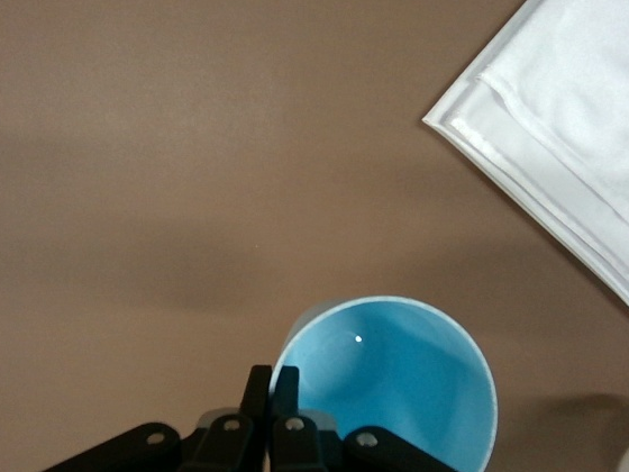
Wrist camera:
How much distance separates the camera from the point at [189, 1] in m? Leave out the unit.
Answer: 0.286
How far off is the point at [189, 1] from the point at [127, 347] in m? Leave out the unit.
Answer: 0.255
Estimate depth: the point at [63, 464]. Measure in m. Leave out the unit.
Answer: 0.098
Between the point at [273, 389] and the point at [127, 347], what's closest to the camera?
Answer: point at [273, 389]
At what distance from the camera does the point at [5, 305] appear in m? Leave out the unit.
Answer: 0.328
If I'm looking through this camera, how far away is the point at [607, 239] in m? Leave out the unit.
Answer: 0.306
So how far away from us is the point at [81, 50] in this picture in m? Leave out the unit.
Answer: 0.294
